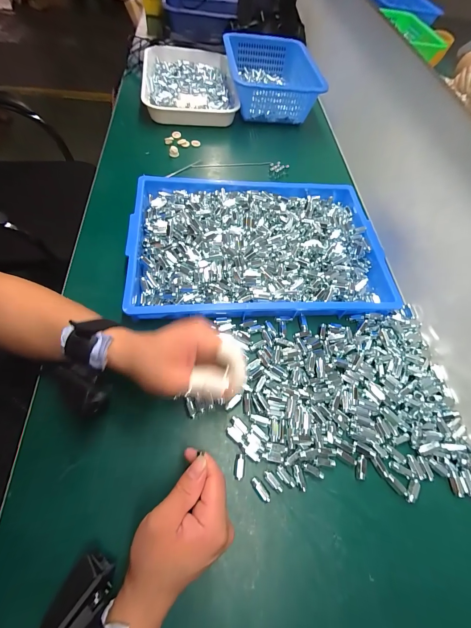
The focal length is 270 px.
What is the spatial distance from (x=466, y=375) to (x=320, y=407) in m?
0.21

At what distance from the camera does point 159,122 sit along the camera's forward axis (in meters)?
0.67

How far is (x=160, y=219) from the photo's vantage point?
1.516ft

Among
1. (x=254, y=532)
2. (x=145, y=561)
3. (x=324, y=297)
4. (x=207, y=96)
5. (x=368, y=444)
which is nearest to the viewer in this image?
(x=145, y=561)

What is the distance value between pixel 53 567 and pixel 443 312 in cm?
59.1

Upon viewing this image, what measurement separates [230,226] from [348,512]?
0.44m

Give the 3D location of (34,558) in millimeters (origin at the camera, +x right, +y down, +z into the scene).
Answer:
(-212, 257, 284)

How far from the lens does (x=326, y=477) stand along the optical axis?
0.34 m

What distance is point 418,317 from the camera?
44.7cm

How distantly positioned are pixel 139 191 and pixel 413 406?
0.56 metres

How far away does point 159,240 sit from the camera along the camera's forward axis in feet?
1.46

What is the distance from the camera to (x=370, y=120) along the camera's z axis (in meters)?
0.85

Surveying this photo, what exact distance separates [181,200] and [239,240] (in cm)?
14.4

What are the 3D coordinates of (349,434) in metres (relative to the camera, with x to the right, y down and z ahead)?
(0.152, 0.160, 0.360)

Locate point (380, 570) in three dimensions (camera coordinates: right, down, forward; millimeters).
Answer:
(163, 289, 304)

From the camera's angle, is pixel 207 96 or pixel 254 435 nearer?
pixel 254 435

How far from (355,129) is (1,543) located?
4.094ft

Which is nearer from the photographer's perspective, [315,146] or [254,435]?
[254,435]

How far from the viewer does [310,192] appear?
1.806ft

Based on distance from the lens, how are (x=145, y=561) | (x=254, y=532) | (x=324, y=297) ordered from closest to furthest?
(x=145, y=561)
(x=254, y=532)
(x=324, y=297)

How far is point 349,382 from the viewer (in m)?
0.39

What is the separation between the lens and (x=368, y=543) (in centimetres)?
31.4

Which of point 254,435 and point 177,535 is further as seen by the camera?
point 254,435
